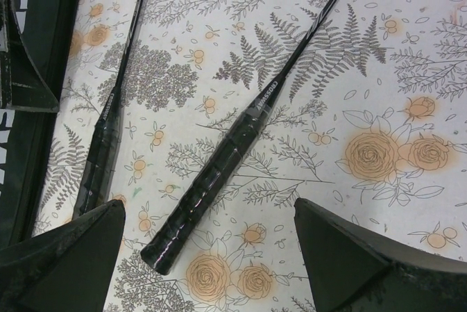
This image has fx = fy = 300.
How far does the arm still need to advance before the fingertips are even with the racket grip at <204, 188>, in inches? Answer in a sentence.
Counting only the direction the gripper points, the racket grip at <204, 188> is ahead of the jaw tips by 2.7 inches.

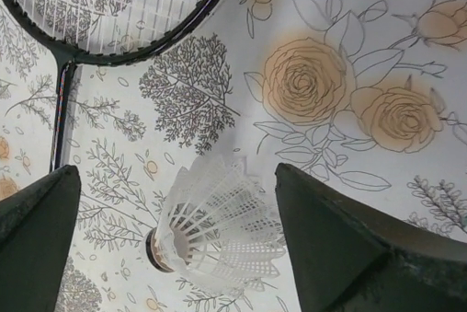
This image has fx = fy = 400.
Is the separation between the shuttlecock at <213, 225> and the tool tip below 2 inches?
nope

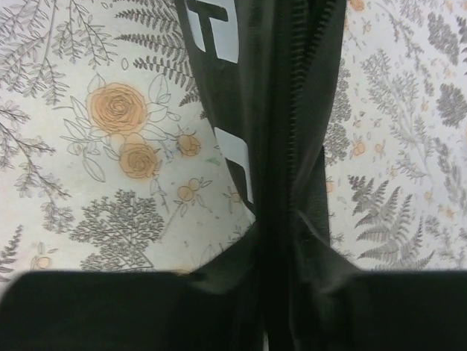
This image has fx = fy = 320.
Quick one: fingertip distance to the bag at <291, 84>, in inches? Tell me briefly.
Distance from the fingertips to the bag at <291, 84>: 2.9 inches.

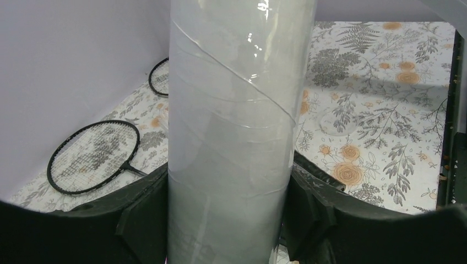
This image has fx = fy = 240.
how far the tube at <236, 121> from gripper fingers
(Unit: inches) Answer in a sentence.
The distance separating the tube at <236, 121> from the fingertips is 2.7 inches.

